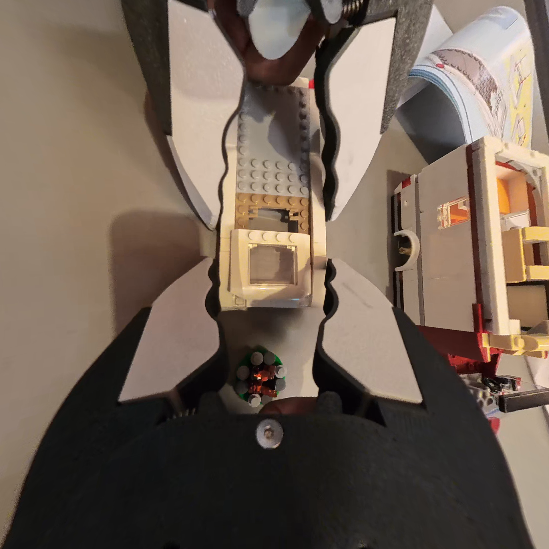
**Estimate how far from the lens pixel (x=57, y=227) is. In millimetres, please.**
~124 millimetres.

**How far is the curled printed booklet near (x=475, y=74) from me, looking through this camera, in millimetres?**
~174 millimetres.

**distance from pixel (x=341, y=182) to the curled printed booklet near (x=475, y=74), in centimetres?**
~15.8 centimetres.

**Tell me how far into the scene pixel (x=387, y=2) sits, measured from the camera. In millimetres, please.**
~84 millimetres.

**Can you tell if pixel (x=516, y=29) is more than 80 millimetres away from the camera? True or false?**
True.

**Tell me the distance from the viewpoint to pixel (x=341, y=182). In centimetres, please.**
~13.0 centimetres.

